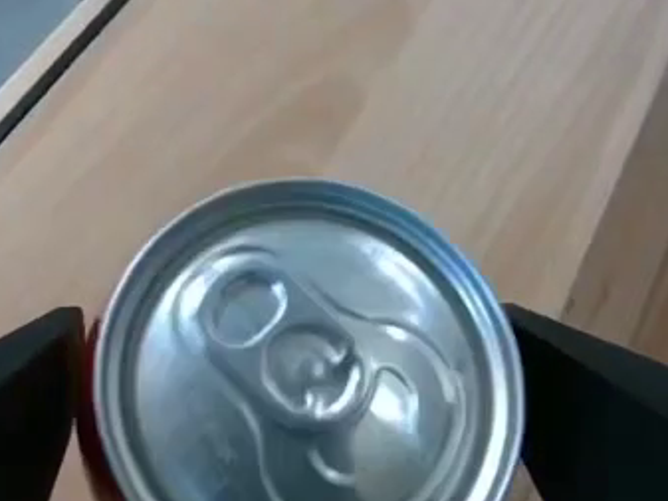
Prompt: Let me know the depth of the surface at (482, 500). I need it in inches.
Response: 3.3 inches

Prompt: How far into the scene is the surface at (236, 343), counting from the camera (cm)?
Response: 8.2 centimeters

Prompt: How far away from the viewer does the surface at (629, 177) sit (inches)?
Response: 12.1 inches

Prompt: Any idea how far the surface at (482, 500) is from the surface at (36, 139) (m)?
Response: 0.198 meters

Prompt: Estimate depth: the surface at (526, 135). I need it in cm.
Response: 25.2 centimeters

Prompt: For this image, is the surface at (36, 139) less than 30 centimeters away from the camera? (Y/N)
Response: Y

